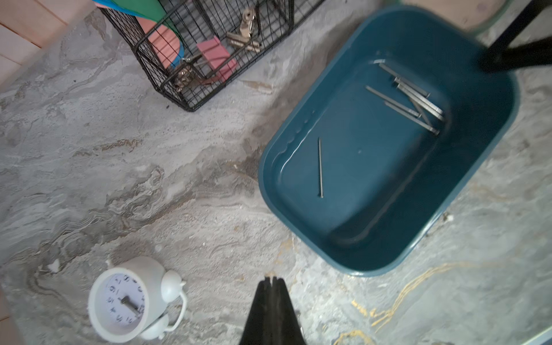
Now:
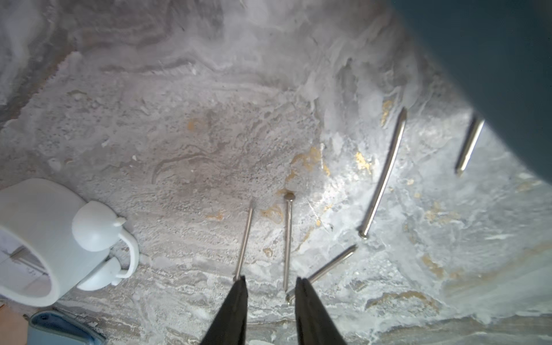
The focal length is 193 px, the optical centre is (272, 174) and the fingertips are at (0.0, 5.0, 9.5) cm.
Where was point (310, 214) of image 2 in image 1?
[290, 275]
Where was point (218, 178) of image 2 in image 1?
[244, 255]
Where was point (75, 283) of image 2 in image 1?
[144, 328]
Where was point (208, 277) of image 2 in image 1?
[228, 328]
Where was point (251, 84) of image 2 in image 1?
[263, 213]
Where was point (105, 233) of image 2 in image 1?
[174, 289]
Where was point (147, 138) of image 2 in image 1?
[213, 234]
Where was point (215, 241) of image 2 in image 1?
[237, 296]
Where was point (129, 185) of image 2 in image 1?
[196, 259]
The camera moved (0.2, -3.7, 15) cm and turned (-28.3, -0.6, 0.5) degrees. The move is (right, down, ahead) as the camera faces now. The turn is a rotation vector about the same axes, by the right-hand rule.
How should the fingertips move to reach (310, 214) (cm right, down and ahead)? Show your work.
Same point in image 1: (290, 275)
Lens distortion: small, but non-square pixels can throw off triangulation
Estimated depth: about 13.0 cm
Right of the camera: about 2.6 cm
Down from the camera: about 2.5 cm
Offset = (right, down, depth) - fingertips = (2.6, 2.5, 13.0) - (0.0, 5.0, 9.5) = (2.6, -2.5, 3.5) cm
Between the fingers? no
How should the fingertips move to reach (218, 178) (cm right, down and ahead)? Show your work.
Same point in image 1: (244, 255)
Lens distortion: small
Without the rotation = (244, 255) rotated by (28.3, 0.6, -0.5) degrees = (248, 155)
Parallax in x = 248 - 218 = 30 px
Pixels from centre = 248 - 272 = -24 px
Depth = (focal length * move right - pixels from centre * move ahead) / parallax = (193 * 0.2 - (-24) * 15) / 30 = (38.6 - (-360)) / 30 = 398.6 / 30 = 13.3 cm
Right of the camera = (x - centre x) * depth / focal length = (218 - 272) * 13.3 / 193 = -3.7 cm
Down from the camera = (y - centre y) * depth / focal length = (178 - 174) * 13.3 / 193 = 0.3 cm
Offset = (right, down, depth) - fingertips = (-3.7, 0.3, 13.3) - (0.0, 5.0, 9.5) = (-3.7, -4.7, 3.8) cm
Between the fingers? no
